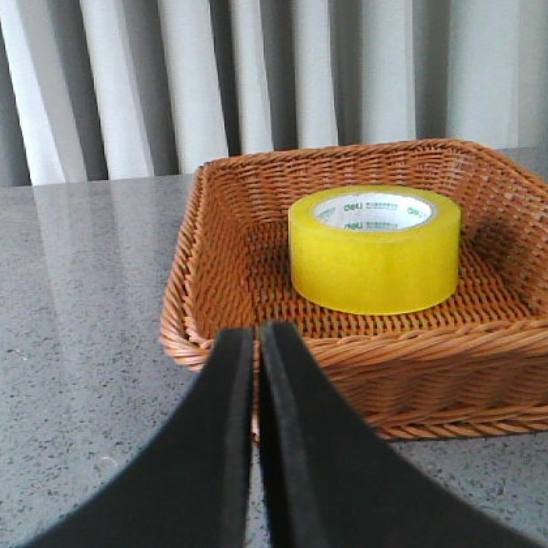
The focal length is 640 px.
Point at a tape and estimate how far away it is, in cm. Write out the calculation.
Position in the image: (373, 247)
Endpoints: (290, 249), (458, 249)
Size in the image = 458 - 290 = 168 px
Actual size ≈ 10.7 cm
Depth = focal length * actual size / size in the image = 640 * 10.7 / 168 = 40.8 cm
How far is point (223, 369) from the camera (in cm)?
9.5
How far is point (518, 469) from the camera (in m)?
0.281
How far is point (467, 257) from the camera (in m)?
0.470
